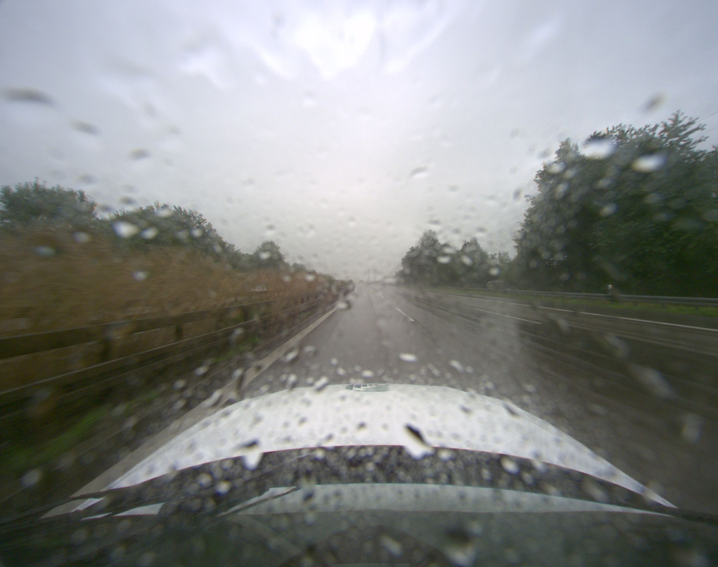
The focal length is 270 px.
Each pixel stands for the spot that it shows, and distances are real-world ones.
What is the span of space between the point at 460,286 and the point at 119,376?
6056 cm

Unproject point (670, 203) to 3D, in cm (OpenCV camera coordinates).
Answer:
(2116, -533, 1854)

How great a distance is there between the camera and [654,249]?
730 inches

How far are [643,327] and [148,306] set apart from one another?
13319mm

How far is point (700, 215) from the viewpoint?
17.5 metres

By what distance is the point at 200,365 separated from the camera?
4.59 meters

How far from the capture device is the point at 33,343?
2.64m

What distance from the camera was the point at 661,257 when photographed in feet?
60.9

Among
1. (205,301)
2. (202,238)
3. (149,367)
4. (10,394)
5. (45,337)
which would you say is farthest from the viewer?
(202,238)

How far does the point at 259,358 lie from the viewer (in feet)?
18.5

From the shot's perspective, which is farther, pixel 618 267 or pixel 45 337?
pixel 618 267

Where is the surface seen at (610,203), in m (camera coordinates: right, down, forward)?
(21.15, -6.66, 23.01)

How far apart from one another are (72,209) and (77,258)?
34251 millimetres

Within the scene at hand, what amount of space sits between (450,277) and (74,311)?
202ft

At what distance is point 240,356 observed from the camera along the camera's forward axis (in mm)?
5287

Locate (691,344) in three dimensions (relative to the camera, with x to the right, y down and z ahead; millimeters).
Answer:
(7537, 1426, 6189)

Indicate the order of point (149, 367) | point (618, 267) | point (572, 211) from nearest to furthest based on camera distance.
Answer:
point (149, 367) → point (618, 267) → point (572, 211)

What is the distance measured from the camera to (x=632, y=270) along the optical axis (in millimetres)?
19824

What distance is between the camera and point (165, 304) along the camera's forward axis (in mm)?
4706

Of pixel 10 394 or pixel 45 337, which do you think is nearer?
pixel 10 394

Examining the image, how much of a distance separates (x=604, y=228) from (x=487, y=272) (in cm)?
3513

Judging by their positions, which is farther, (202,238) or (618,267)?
(202,238)

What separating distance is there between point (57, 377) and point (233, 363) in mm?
2231
